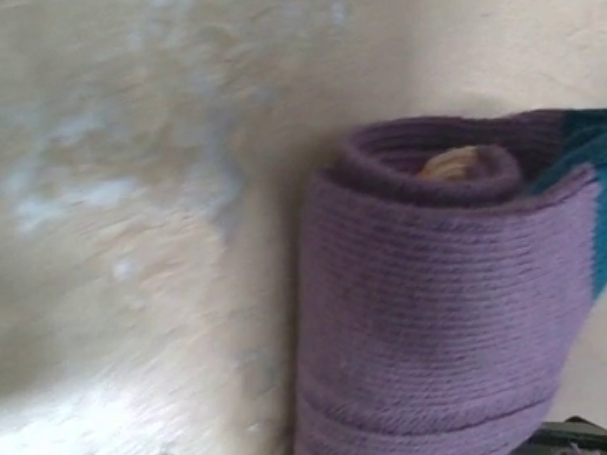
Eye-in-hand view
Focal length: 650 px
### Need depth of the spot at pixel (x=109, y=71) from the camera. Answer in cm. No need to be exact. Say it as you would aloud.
ten centimetres

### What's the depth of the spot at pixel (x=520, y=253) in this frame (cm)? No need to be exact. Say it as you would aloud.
eleven centimetres

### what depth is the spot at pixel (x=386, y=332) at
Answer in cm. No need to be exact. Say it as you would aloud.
twelve centimetres

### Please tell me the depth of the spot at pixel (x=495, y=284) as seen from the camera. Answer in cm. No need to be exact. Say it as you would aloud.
eleven centimetres

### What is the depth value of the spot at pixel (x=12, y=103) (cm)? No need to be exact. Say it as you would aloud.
ten centimetres

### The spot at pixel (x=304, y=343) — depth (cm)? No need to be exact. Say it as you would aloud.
thirteen centimetres

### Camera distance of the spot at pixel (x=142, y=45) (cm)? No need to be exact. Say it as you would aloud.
eleven centimetres

